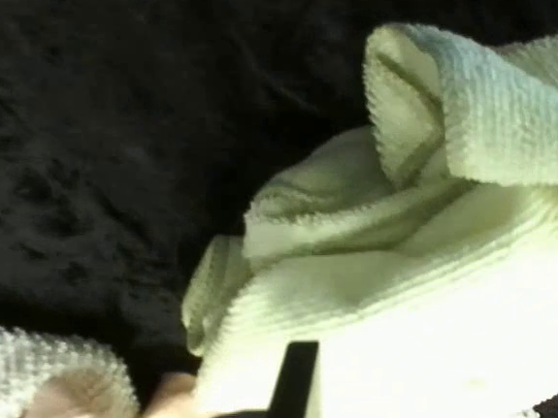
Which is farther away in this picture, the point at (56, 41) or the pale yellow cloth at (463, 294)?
the point at (56, 41)

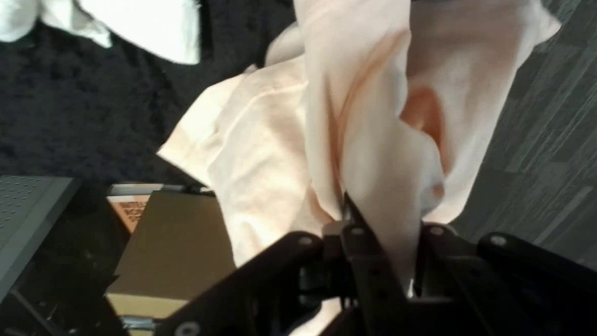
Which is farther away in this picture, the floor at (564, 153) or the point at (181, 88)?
the floor at (564, 153)

